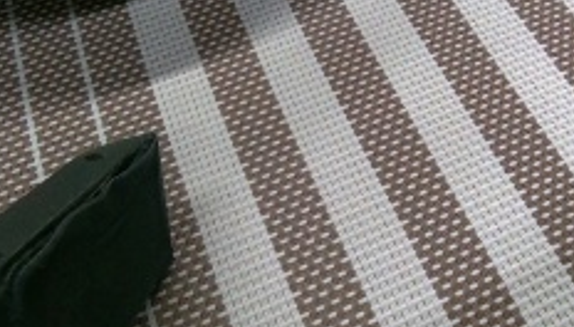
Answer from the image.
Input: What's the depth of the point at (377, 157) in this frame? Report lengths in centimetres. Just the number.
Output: 10.4
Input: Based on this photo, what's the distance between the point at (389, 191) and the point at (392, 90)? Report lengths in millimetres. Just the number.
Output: 22
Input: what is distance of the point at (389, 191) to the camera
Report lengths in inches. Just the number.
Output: 4.0
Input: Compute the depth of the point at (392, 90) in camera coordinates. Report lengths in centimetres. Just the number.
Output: 10.9
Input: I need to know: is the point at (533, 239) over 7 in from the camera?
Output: No.
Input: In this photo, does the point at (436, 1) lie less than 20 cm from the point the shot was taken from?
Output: Yes.
